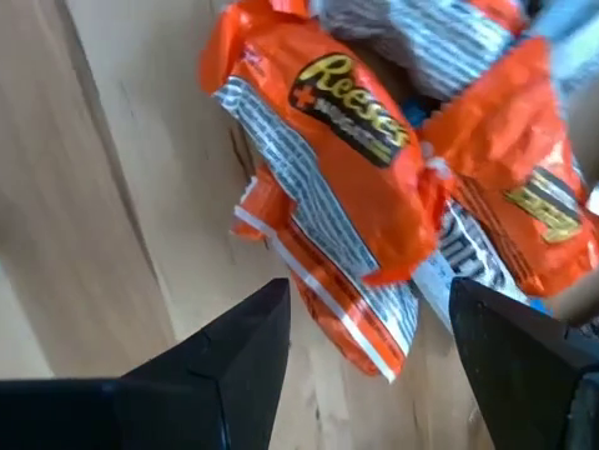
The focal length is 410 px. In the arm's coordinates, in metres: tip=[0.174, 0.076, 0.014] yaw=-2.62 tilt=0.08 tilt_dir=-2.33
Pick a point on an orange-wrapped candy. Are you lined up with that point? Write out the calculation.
Orange-wrapped candy: pixel (332, 149)
Where the gripper would land: (376, 290)
Offset right in the image ~ -0.011 m
Offset up in the image ~ 0.039 m
Image right, in the arm's axes = (cos(yaw), sin(yaw)) = (cos(-2.62), sin(-2.62)) = (-0.867, -0.498)
Image up, in the arm's axes = (-sin(yaw), cos(yaw)) = (0.498, -0.867)
Move = offset right * image right + offset up * image up = -0.011 * (-0.867, -0.498) + 0.039 * (0.498, -0.867) = (0.029, -0.028) m
New position = tip + move = (0.174, 0.076) + (0.029, -0.028) = (0.203, 0.048) m
Length of the move = sqrt(0.029**2 + (-0.028)**2) = 0.040 m
Lined up (within 0.02 m)? 0.040 >= 0.02, so no
